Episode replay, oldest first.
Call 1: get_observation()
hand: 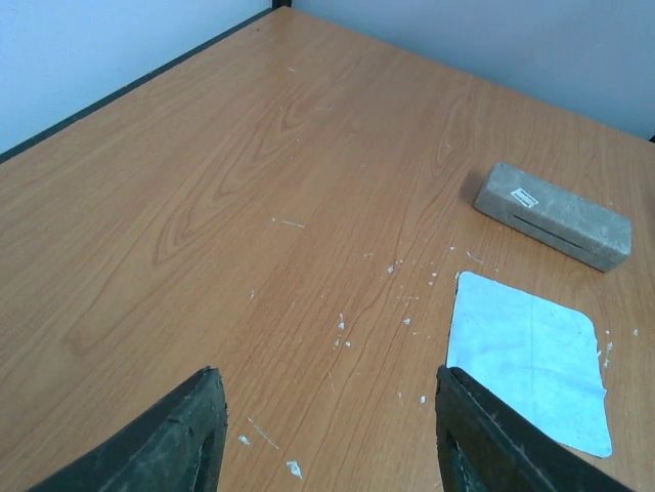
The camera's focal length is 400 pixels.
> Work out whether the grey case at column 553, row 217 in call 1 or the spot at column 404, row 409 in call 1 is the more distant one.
the grey case at column 553, row 217 in call 1
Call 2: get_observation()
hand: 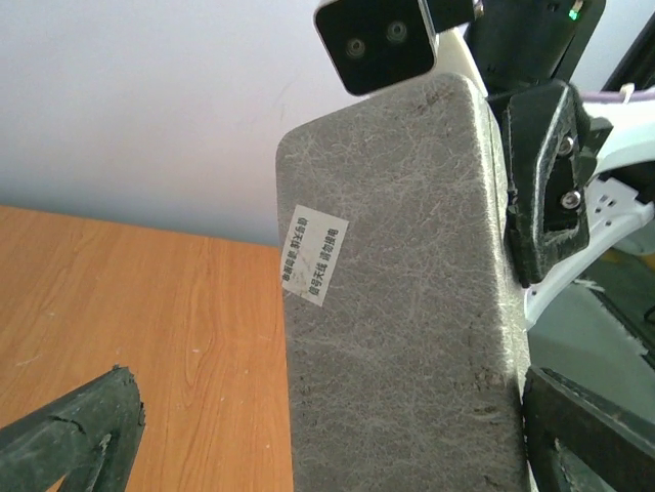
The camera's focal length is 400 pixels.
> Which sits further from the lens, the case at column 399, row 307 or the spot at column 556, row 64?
the spot at column 556, row 64
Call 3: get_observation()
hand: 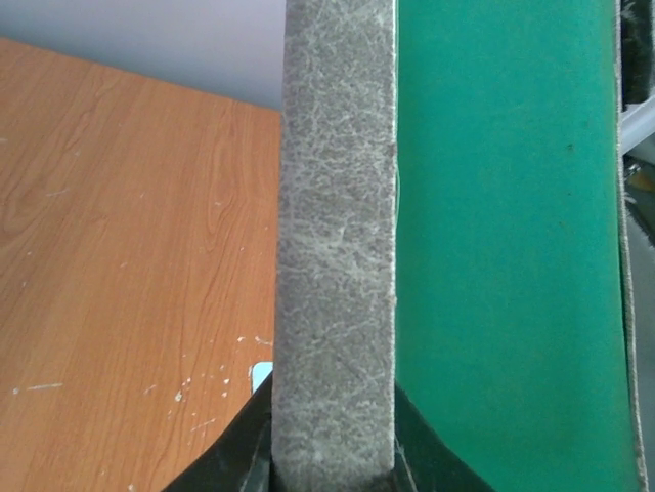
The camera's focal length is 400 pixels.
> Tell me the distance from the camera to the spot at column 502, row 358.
~0.12 metres
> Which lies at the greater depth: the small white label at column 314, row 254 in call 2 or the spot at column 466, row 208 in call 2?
the small white label at column 314, row 254 in call 2
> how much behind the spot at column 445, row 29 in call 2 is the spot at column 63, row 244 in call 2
~0.42 metres
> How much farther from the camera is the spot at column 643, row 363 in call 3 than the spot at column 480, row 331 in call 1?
0.23 metres
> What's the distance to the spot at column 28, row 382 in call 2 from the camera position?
~0.41 metres
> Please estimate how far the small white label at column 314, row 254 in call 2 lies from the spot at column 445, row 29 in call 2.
~0.11 metres
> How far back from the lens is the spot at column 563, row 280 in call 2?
~0.45 metres
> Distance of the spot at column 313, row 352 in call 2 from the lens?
~0.11 metres
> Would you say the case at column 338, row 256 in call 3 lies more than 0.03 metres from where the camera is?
yes
